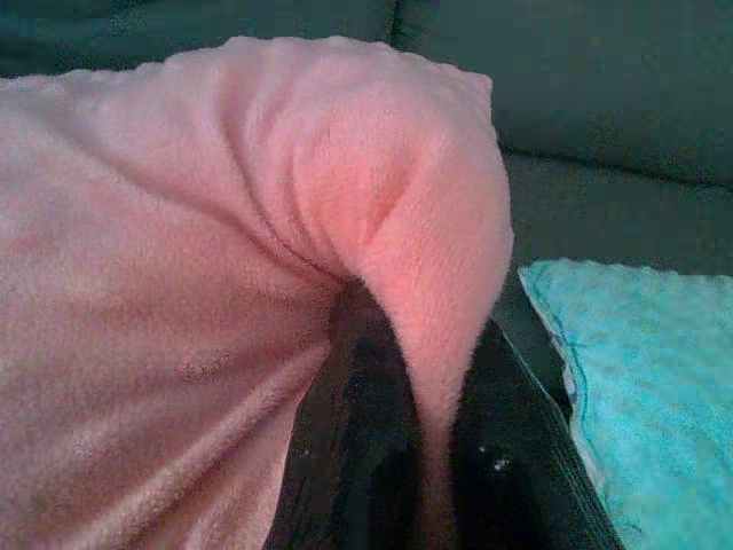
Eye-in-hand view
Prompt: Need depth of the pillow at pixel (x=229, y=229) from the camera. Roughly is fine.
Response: 98 mm

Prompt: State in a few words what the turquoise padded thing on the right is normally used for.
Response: Resting your head or back

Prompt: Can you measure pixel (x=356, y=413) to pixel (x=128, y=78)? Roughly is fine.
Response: 120 mm

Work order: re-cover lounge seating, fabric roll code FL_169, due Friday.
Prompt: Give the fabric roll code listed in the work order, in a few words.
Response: Roll code FL_169

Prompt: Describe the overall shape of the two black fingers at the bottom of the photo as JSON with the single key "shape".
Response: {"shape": "tapered"}

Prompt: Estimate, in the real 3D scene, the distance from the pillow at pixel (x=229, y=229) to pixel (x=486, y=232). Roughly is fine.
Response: 55 mm

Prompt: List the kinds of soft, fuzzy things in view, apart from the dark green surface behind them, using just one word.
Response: Pillows

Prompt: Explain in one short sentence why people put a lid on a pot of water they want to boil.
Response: A lid traps heat so the water boils sooner.

